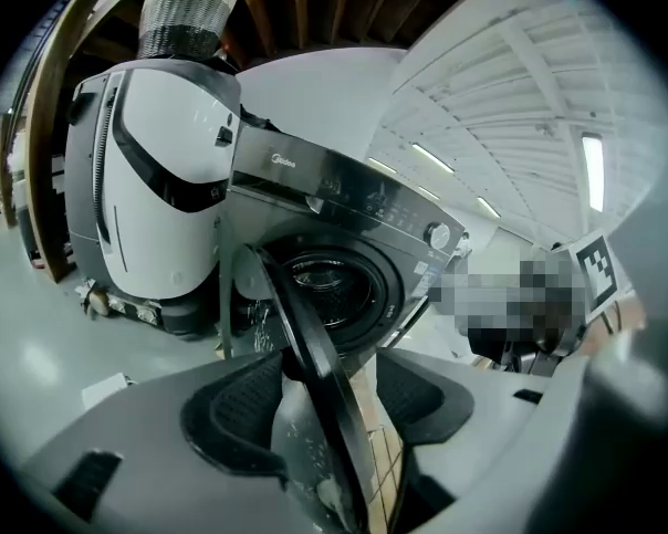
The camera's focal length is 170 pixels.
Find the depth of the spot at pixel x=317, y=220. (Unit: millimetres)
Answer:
Approximately 334 millimetres
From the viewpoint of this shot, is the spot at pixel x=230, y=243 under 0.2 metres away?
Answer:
No
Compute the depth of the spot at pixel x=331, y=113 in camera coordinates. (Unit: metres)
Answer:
Approximately 1.264 metres
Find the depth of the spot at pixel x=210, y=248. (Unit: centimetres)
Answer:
Approximately 65.4 centimetres
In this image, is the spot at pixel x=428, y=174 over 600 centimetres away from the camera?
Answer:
No
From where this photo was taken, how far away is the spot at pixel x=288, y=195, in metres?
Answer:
Approximately 0.305 metres
